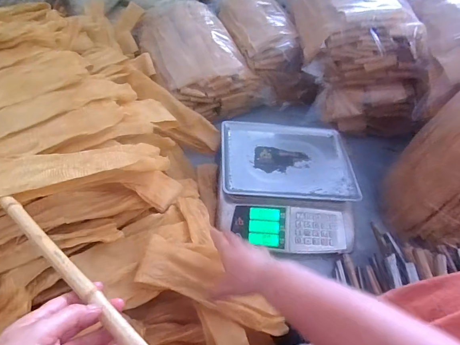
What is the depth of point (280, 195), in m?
0.773
